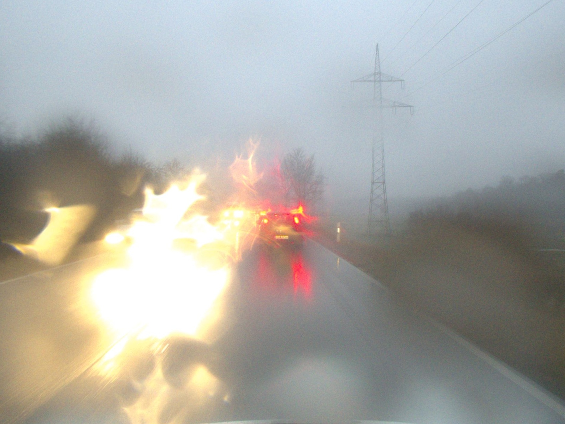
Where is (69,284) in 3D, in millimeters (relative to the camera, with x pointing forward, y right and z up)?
(11508, -4295, -1397)

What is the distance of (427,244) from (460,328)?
12.9 metres

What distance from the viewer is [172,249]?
16.8 metres

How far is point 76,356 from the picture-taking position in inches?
238

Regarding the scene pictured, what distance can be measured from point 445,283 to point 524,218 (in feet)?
11.0

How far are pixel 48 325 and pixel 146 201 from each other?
31.0 ft

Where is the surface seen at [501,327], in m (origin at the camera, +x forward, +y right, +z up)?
(7.64, 2.94, -1.48)

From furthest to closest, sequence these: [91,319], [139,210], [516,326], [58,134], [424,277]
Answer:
[58,134] → [139,210] → [424,277] → [91,319] → [516,326]

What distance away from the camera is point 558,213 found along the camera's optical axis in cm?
1323

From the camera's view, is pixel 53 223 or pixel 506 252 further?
pixel 53 223

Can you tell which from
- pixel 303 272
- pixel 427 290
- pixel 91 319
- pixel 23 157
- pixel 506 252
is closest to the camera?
pixel 91 319

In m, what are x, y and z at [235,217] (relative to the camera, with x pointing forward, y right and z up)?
(77.15, -6.30, -0.68)

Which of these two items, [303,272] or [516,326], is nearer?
[516,326]

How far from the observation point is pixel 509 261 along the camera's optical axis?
13.4 meters

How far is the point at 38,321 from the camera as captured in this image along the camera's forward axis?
8095 millimetres

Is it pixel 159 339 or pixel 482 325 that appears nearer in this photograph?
pixel 159 339

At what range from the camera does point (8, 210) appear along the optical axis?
23.8 meters

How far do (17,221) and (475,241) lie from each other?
17327 millimetres

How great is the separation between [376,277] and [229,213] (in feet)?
212

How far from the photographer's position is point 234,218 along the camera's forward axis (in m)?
77.2

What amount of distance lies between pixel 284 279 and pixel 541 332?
13.5 m

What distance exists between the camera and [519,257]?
12610 millimetres

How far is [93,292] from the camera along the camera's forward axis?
10.6m
